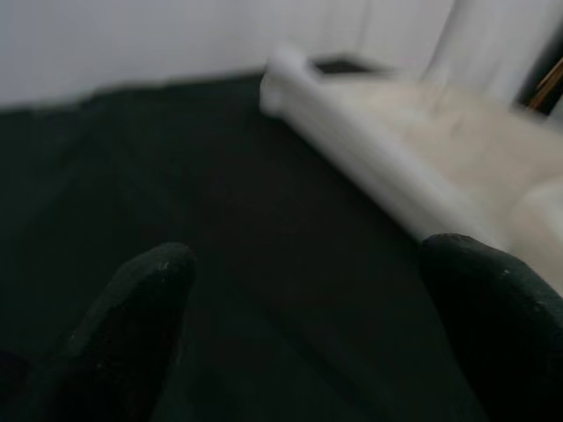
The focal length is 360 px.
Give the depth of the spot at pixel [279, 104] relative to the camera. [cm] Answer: About 53.3 centimeters
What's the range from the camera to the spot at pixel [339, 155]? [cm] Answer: About 45.8 centimeters
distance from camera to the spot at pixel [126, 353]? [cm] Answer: About 6.7 centimeters
